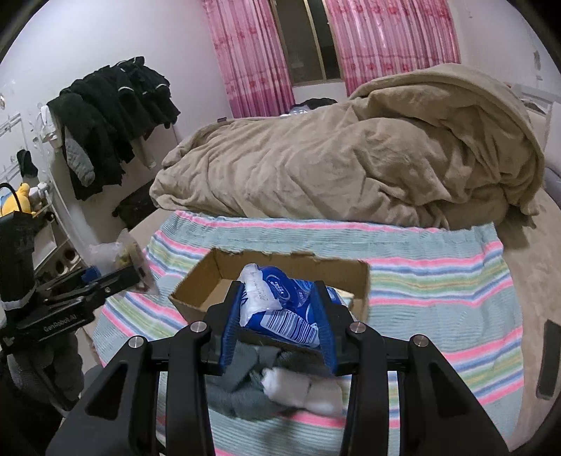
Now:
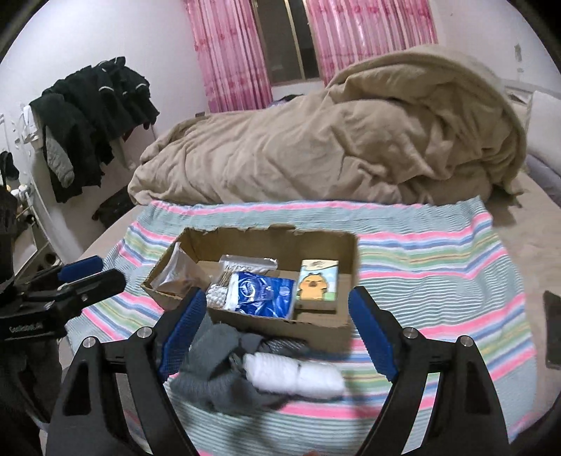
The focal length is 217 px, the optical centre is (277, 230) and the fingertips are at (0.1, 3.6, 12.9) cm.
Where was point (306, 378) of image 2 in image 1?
[314, 394]
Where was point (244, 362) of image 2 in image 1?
[263, 377]
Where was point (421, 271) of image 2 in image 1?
[429, 298]
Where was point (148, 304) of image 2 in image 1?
[173, 316]
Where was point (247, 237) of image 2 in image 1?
[270, 260]
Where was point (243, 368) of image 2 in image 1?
[262, 383]
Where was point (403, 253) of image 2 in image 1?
[414, 279]
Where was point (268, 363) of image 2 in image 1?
[282, 380]
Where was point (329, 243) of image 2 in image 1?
[344, 270]
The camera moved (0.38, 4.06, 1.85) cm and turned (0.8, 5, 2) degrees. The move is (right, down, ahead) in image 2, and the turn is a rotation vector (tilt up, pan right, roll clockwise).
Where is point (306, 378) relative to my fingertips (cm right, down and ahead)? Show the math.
Match in image 1: (314, 394)
Lens distortion: too large to triangulate
Depth ≈ 15.0 cm
Right of the camera ≈ 2.5 cm
Down from the camera ≈ 12.4 cm
From the fingertips = (right, down, depth) − fingertips = (2.5, 12.4, 15.0) − (0.1, 3.6, 12.9) = (2.4, 8.8, 2.1) cm
Between the fingers? no
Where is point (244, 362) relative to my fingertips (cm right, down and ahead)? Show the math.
Match in image 1: (263, 377)
Lens distortion: too large to triangulate
Depth ≈ 15.7 cm
Right of the camera ≈ -2.7 cm
Down from the camera ≈ 11.1 cm
From the fingertips = (right, down, depth) − fingertips = (-2.7, 11.1, 15.7) − (0.1, 3.6, 12.9) = (-2.8, 7.5, 2.8) cm
Between the fingers? no
